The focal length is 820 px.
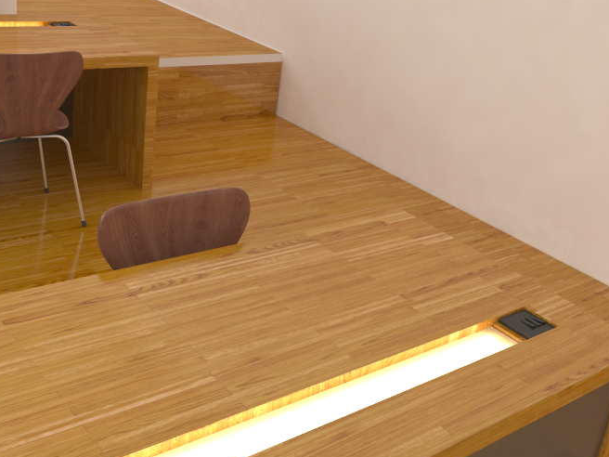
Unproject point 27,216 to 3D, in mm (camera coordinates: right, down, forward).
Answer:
(-1082, -47, 3281)

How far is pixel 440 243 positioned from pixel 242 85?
9.49 ft

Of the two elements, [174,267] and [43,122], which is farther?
[43,122]

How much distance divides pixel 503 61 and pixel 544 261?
896mm

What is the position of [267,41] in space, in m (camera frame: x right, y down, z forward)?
(-0.22, -1.12, 4.91)

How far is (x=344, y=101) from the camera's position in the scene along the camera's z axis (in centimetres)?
446

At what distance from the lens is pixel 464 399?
1.45 metres

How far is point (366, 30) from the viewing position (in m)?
4.23

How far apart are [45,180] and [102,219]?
1.83 m

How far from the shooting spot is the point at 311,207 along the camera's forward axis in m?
3.72

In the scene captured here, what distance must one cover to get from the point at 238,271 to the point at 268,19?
3.36 meters

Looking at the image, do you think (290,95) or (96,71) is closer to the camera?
(96,71)

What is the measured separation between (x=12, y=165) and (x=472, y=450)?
290 centimetres

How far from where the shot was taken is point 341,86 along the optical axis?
4460 millimetres

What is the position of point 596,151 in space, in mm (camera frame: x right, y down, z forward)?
(1191, -312, 3296)

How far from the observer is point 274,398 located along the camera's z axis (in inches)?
54.8

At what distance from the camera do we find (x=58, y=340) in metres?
1.47

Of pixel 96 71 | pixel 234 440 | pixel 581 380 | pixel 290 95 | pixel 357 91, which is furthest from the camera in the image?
pixel 290 95

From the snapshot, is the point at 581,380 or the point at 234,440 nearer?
the point at 234,440

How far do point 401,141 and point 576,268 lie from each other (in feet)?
3.75

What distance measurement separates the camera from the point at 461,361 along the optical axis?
5.26 ft

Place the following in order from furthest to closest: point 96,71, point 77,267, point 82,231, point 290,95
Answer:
point 290,95 → point 96,71 → point 82,231 → point 77,267

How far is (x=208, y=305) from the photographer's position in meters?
1.64
